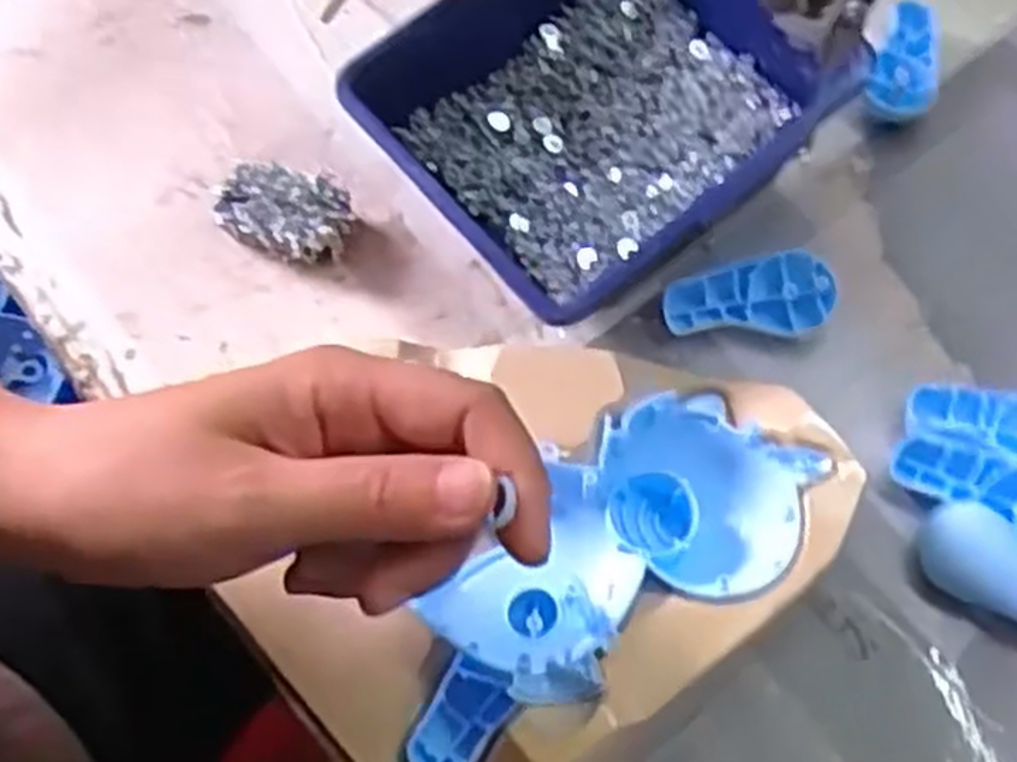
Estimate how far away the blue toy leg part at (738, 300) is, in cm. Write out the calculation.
Edges: (661, 297), (836, 297)
Physical size ~ 7.1 cm
Size in the image = 836 - 661 = 175 px
Focal length ~ 1070 px
Distance from the camera = focal length * physical size / size in the image = 1070 * 7.1 / 175 = 43.4 cm
